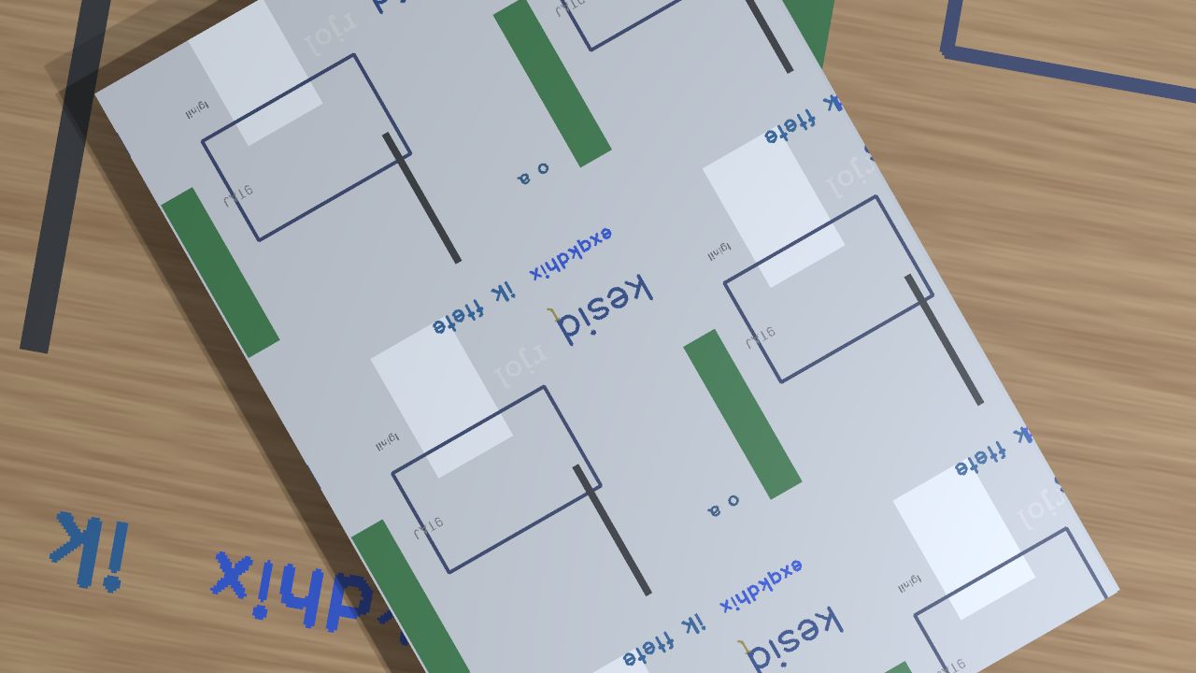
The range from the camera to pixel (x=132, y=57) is 0.501 m.
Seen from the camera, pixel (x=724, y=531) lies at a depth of 0.476 m.
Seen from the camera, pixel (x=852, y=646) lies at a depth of 0.476 m.
